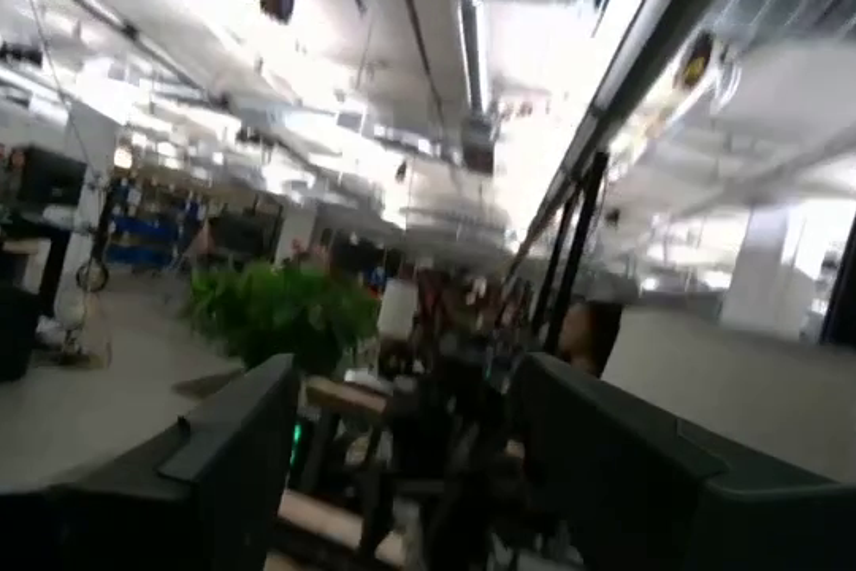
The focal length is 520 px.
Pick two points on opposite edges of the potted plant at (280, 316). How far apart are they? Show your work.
Physical size ≈ 24.0 cm
Edge pixels: (187, 307), (375, 327)
Size in pixels = sqrt((375 - 187)^2 + (327 - 307)^2) = 189 px
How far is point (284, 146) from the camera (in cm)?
544.2
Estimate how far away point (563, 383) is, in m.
0.09
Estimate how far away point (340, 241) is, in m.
5.54
